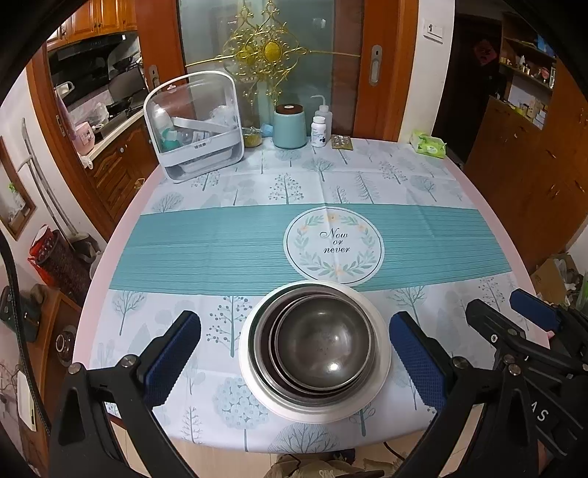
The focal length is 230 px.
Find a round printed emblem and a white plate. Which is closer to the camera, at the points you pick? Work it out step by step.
Round printed emblem: at (334, 245), depth ≈ 44.0 cm
White plate: at (312, 410), depth ≈ 24.9 cm
Depths: 24.9 < 44.0
Answer: white plate
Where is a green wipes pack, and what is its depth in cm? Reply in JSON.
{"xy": [428, 143], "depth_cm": 68.3}
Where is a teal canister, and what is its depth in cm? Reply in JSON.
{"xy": [290, 125], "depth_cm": 61.6}
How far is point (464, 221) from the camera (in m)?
0.485
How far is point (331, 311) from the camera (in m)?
0.253
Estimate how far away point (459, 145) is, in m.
2.170
